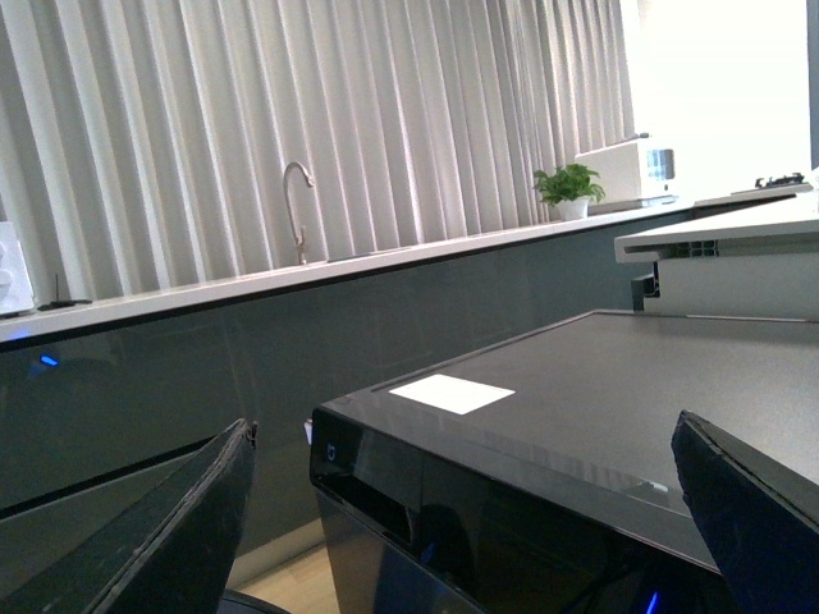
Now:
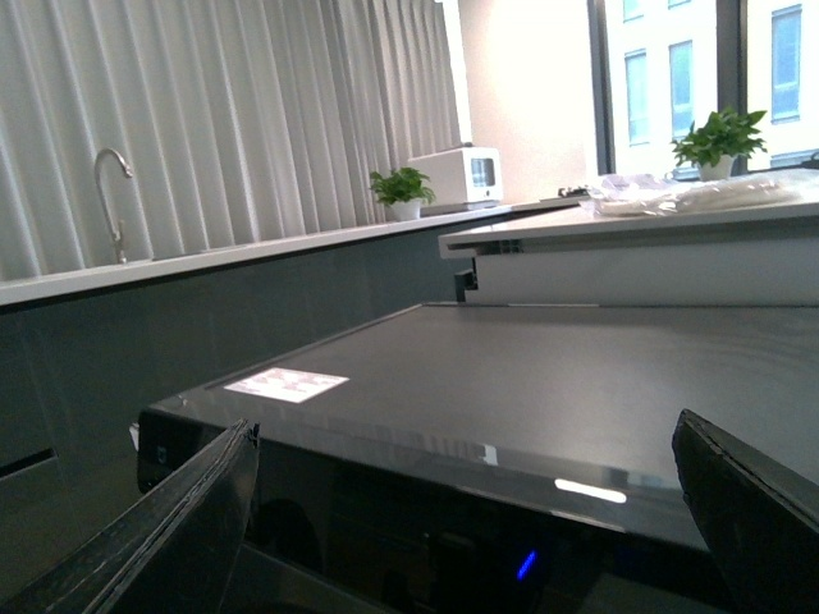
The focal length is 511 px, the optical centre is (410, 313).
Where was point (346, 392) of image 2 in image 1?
[510, 406]
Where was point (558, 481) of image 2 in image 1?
hidden
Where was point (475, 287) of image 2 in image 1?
[656, 294]
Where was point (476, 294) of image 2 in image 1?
[658, 303]
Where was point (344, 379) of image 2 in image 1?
[509, 392]
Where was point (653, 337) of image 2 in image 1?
out of view
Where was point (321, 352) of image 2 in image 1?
[485, 360]
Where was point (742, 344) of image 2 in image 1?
out of view
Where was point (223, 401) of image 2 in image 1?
[387, 405]
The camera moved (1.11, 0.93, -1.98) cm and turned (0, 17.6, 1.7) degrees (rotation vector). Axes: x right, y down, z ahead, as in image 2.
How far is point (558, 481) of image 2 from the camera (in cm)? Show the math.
Same point in image 1: hidden, so can't triangulate
Depth ≈ 29.5 cm
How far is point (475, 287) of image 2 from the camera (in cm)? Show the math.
Same point in image 1: (656, 294)
Lens distortion: small
Without the rotation = (656, 294) rotated by (0, -17.6, -1.7) degrees = (482, 291)
Shift in x = 482 - 475 = 7 px, too small to triangulate
Depth ≈ 90.1 cm
